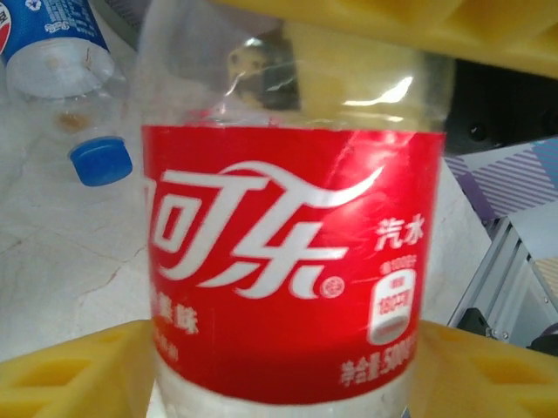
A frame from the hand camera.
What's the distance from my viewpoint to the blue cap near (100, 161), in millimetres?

about 191 millimetres

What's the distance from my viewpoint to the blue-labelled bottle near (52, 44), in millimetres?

about 180 millimetres

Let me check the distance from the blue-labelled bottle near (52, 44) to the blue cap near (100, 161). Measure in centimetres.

about 6.5 centimetres

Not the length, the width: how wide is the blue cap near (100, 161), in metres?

about 0.029 metres

